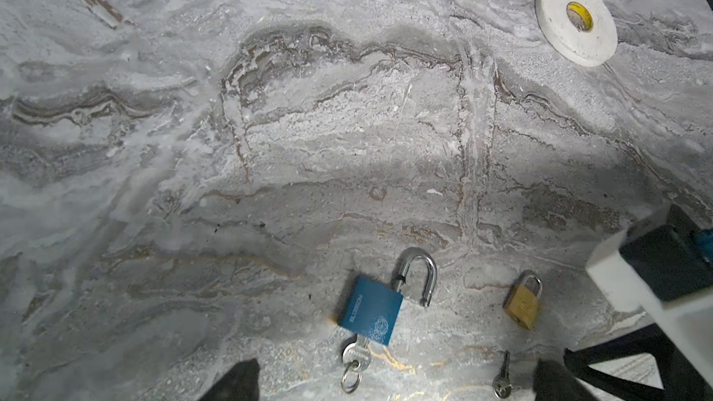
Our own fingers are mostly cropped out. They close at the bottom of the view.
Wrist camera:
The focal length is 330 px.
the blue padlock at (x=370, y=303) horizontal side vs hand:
left
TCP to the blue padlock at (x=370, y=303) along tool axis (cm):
11.4
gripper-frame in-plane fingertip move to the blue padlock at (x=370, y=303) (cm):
left 1.8; down 7.8
